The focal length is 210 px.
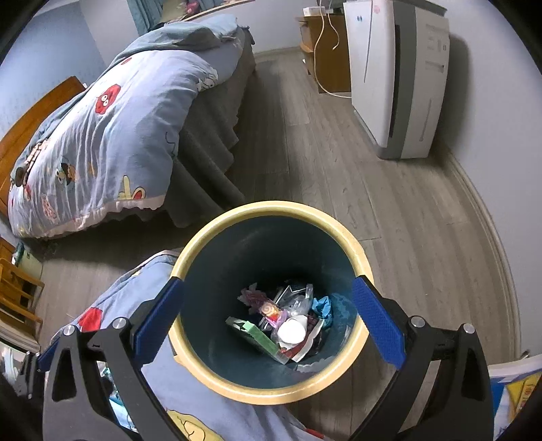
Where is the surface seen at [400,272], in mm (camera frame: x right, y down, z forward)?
(331, 125, 435)

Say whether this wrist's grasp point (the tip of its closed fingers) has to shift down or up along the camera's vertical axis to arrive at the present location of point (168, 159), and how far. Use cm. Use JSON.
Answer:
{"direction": "up", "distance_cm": 13.1}

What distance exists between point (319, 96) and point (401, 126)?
0.658 m

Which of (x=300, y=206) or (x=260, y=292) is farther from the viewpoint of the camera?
(x=260, y=292)

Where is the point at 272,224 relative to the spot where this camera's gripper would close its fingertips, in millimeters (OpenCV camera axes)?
(5, -33, 179)

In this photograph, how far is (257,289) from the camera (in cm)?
44.3

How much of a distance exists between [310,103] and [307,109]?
6.9 centimetres

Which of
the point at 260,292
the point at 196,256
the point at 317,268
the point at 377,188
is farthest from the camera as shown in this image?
the point at 377,188

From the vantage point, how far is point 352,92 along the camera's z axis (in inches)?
29.58

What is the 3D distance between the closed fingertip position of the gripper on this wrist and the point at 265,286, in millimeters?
330

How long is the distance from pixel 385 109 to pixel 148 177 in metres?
0.655

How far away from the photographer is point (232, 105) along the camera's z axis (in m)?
0.696

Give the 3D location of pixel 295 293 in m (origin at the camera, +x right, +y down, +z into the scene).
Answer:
(0.054, 0.141, 0.396)

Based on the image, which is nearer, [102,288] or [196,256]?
[196,256]

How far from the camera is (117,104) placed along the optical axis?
24.9 cm

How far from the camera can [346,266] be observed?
25.3 cm

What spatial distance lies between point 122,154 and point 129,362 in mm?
307

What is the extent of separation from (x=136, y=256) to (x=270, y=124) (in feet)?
2.668

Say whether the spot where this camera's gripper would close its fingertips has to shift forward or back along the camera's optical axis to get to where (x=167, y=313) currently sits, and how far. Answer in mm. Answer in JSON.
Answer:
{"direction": "back", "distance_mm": 45}

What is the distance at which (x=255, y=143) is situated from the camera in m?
0.851

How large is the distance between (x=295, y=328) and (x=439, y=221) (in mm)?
525

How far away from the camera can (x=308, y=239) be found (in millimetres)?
303

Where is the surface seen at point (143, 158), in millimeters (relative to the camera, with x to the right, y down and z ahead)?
(-178, -91, 249)

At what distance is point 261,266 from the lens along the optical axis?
397 millimetres

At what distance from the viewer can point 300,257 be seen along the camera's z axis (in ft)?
1.189

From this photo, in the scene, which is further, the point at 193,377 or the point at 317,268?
the point at 317,268

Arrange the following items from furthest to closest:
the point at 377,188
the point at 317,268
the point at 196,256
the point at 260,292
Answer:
the point at 377,188 > the point at 260,292 > the point at 317,268 > the point at 196,256
